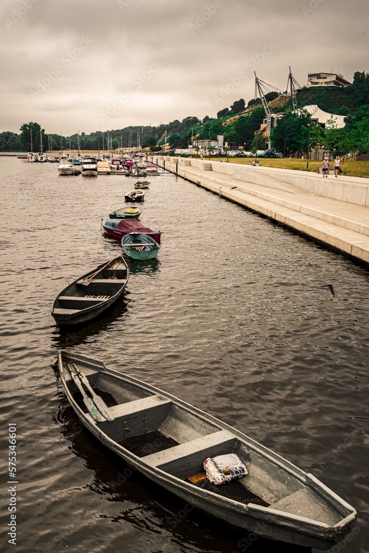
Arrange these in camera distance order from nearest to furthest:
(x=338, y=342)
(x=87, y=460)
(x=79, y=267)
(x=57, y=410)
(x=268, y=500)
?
1. (x=268, y=500)
2. (x=87, y=460)
3. (x=57, y=410)
4. (x=338, y=342)
5. (x=79, y=267)

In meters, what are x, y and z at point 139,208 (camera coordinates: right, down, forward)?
(-3.72, -5.60, 38.53)

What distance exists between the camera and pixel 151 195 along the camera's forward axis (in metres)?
59.9

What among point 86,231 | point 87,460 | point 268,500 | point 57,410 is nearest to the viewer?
point 268,500

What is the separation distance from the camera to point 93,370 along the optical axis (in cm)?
1153

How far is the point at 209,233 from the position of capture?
3353cm

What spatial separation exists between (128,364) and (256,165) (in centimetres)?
6895

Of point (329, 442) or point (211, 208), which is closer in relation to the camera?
point (329, 442)

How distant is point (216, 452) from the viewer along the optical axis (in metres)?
8.54

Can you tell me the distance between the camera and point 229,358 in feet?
46.0

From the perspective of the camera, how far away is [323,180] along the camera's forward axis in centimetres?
4125

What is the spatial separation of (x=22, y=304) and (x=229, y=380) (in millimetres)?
9729

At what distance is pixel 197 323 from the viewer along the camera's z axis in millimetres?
16641

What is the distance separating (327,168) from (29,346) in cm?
3899

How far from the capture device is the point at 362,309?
17.8 m

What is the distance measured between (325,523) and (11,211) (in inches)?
1708

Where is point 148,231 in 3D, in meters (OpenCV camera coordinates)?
(-2.19, -2.71, 28.67)

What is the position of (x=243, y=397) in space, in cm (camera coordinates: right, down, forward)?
(149, 307, 1188)

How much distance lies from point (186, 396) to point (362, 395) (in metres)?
4.48

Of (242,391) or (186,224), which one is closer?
(242,391)

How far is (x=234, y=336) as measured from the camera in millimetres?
15578

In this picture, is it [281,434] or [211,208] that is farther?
[211,208]

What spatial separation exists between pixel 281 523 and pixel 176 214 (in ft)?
123
